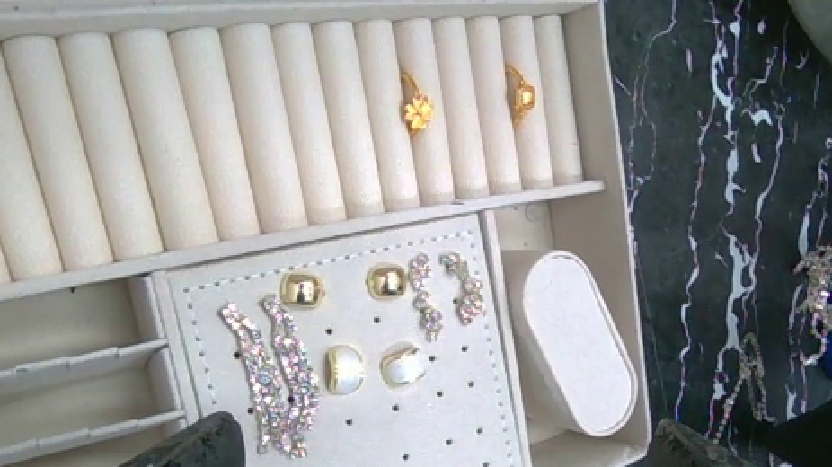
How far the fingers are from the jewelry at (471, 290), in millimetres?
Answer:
~112 millimetres
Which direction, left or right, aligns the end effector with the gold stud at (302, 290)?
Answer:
left
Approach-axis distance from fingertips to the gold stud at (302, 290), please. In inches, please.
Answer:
~2.9 inches
